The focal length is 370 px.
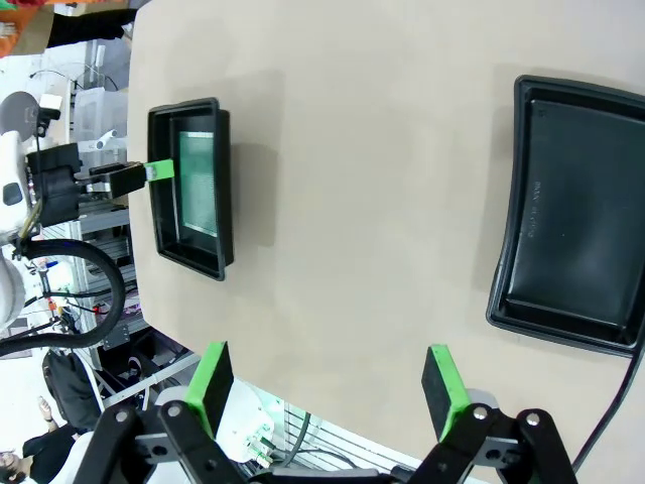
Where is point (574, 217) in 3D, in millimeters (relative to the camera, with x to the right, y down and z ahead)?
(197, -27, 230)

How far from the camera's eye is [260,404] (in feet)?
2.287

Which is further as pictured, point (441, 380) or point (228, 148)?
point (228, 148)

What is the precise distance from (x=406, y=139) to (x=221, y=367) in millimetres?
249

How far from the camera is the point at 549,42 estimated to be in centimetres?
20.6

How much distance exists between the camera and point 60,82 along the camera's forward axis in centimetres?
108.0

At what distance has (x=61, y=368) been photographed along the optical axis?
1316 millimetres

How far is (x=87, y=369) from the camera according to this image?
1355mm

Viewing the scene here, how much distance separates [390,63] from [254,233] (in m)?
0.244

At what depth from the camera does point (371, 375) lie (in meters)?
0.372

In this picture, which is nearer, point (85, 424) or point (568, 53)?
point (568, 53)

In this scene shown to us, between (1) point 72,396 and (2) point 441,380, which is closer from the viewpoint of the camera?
(2) point 441,380

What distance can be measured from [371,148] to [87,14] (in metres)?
2.378

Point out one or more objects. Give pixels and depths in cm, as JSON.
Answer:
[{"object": "pale-green BCB", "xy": [199, 182], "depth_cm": 40.1}]

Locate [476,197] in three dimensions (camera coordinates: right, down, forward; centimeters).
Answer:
(12.7, -4.5, 27.5)

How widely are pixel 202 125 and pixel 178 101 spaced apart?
0.129 metres

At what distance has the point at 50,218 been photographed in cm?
31.2

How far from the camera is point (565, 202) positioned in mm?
232
